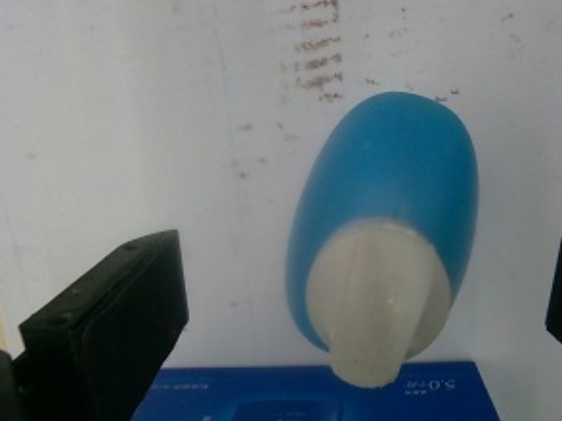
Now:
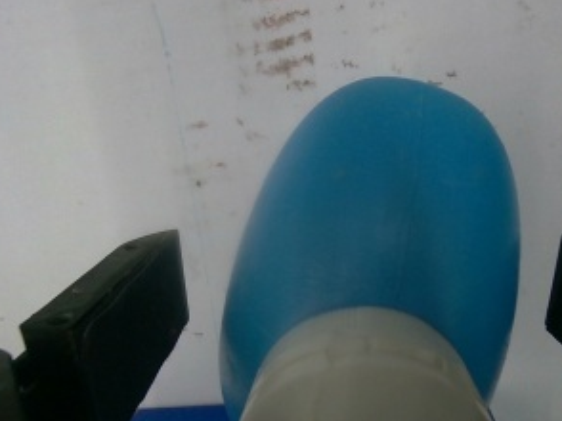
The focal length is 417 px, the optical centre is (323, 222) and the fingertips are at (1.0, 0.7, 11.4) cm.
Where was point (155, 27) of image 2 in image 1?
[215, 48]
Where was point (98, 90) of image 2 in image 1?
[166, 97]
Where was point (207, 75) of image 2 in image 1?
[255, 87]
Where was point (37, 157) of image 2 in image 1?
[112, 150]
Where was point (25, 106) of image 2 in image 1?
[106, 108]
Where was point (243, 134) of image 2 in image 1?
[282, 136]
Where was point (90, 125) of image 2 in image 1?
[158, 124]
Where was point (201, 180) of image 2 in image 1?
[245, 173]
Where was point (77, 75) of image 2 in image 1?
[150, 84]
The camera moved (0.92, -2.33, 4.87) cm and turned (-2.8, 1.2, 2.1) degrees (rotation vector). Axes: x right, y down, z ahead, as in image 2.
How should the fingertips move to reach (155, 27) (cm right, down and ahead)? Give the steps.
Same point in image 1: (215, 48)
Lens distortion: small
With the camera's turn undone = (215, 48) rotated by (2.8, -1.2, -2.1) degrees = (196, 27)
Shift in x = 196 − 155 = 41 px
Pixels from centre = 196 − 323 = -127 px
Depth = (focal length × move right − pixels from centre × move ahead) / shift = (417 × 0.92 − (-127) × 4.87) / 41 = (383.64 − (-618.49)) / 41 = 1002.13 / 41 = 24.4 cm
Right of the camera = (x − centre x) × depth / focal length = (155 − 323) × 24.4 / 417 = -9.8 cm
Down from the camera = (y − centre y) × depth / focal length = (27 − 222) × 24.4 / 417 = -11.4 cm
Offset = (right, down, depth) − fingertips = (-9.8, -11.4, 24.4) − (1.0, 0.7, 11.4) = (-10.8, -12.1, 13.0) cm
Between the fingers? no
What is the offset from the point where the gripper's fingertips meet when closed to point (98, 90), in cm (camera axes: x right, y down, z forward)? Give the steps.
Same point in image 1: (166, 97)
Lens distortion: small
With the camera's turn undone = (166, 97) rotated by (2.8, -1.2, -2.1) degrees = (148, 79)
Shift in x = 148 − 98 = 50 px
Pixels from centre = 148 − 323 = -175 px
Depth = (focal length × move right − pixels from centre × move ahead) / shift = (417 × 0.92 − (-175) × 4.87) / 50 = (383.64 − (-852.25)) / 50 = 1235.89 / 50 = 24.7 cm
Right of the camera = (x − centre x) × depth / focal length = (98 − 323) × 24.7 / 417 = -13.3 cm
Down from the camera = (y − centre y) × depth / focal length = (90 − 222) × 24.7 / 417 = -7.8 cm
Offset = (right, down, depth) − fingertips = (-13.3, -7.8, 24.7) − (1.0, 0.7, 11.4) = (-14.3, -8.5, 13.3) cm
Between the fingers? no
